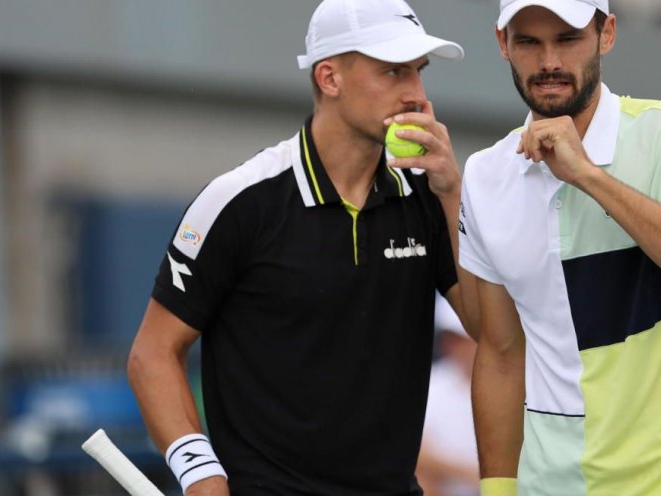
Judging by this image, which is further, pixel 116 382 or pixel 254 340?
pixel 116 382

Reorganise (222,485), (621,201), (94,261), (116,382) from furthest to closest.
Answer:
(94,261), (116,382), (222,485), (621,201)

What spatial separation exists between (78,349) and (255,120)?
805 cm

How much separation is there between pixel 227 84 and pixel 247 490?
66.5 feet

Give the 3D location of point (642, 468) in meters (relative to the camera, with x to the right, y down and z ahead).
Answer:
(0.81, 0.57, 9.09)

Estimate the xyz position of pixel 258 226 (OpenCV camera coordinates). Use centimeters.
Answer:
(-22, -7, 1070)

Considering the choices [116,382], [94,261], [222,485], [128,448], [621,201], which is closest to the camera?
[621,201]

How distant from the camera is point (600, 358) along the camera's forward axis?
30.3ft

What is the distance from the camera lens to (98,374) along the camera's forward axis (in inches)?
916

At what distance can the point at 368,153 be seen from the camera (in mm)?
11000

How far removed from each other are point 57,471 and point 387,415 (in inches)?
286

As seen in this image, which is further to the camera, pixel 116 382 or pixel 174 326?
pixel 116 382

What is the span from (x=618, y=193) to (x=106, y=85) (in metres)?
20.6

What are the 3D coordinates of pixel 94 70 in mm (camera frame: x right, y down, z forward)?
(-1919, -1443, 28452)

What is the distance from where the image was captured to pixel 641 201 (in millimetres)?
8704

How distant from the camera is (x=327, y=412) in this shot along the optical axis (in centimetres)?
1056

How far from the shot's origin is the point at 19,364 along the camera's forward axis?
25045 millimetres

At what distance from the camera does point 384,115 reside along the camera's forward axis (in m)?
10.7

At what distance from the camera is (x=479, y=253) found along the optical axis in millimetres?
10102

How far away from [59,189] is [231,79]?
3.05 meters

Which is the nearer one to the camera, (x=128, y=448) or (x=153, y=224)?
(x=128, y=448)

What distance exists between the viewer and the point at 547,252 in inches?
374

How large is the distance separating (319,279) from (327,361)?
0.83 feet
